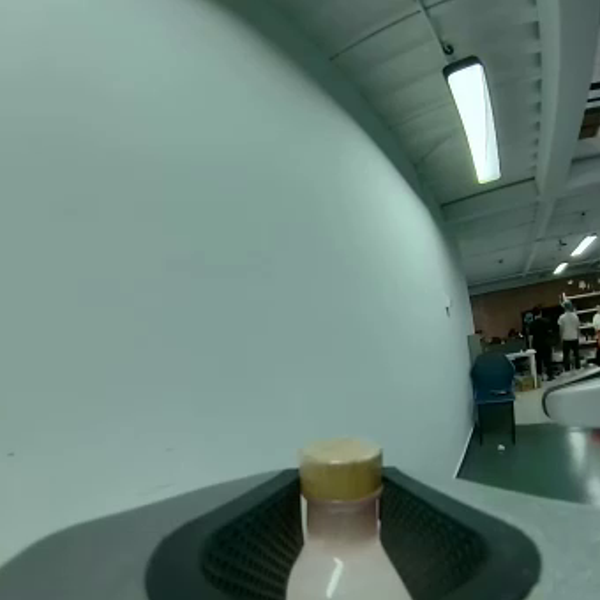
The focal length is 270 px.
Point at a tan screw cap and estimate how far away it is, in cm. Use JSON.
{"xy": [337, 468], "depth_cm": 8.9}
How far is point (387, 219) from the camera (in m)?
1.174
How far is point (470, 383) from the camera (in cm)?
240.4
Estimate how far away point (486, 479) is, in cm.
154.6
